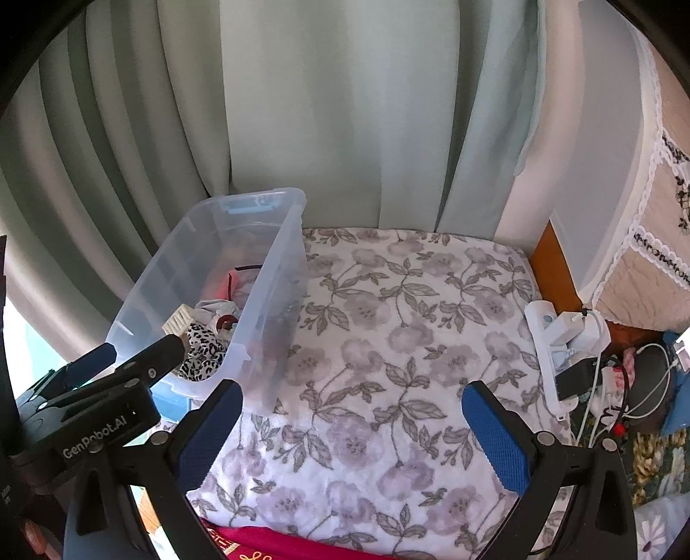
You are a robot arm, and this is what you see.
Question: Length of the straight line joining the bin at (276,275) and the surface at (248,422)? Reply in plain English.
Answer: Looks like 205 millimeters.

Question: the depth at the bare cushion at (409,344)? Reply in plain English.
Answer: It's 368 millimeters away.

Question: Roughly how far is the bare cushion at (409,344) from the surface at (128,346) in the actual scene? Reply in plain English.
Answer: I get 385 millimeters.

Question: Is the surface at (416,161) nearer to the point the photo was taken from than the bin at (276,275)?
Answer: nope

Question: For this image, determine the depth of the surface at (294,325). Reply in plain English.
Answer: Estimated at 395 millimeters.

